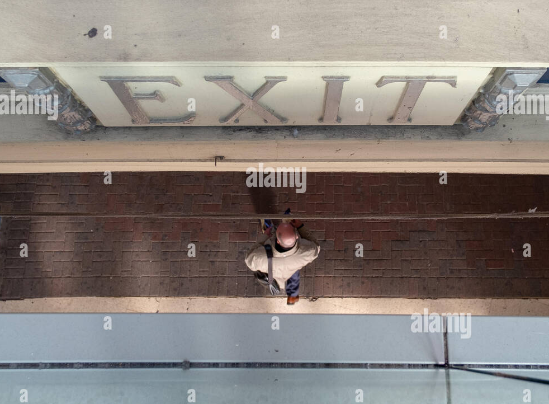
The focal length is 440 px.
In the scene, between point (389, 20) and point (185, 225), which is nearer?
point (389, 20)

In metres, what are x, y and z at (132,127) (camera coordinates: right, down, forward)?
(-1.11, -0.58, 3.46)

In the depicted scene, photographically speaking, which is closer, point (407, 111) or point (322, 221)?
point (407, 111)

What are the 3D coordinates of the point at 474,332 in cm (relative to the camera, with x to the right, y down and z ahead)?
(99, 64, 217)

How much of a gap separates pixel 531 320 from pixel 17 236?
547cm

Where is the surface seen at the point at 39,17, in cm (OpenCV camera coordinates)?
(-126, -99, 239)

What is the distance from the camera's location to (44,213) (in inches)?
110

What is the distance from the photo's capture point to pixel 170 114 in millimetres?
3192

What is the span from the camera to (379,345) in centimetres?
211

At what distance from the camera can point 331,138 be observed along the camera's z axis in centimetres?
341

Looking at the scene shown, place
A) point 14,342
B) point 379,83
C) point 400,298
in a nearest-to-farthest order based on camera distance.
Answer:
1. point 14,342
2. point 379,83
3. point 400,298

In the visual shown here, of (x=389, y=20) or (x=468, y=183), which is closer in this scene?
(x=389, y=20)

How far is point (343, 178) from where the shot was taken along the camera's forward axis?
18.0 ft

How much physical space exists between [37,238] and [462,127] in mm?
4884

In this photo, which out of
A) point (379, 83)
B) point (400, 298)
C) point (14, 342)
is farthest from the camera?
point (400, 298)

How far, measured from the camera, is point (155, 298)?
5226mm

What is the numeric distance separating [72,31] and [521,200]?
5.16m

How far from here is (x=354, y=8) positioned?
2381mm

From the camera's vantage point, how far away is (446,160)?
11.7 ft

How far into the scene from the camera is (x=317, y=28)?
7.79 feet

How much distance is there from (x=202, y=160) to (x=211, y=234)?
179 cm

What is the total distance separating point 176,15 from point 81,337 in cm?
172

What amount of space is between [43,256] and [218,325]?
4.09 metres
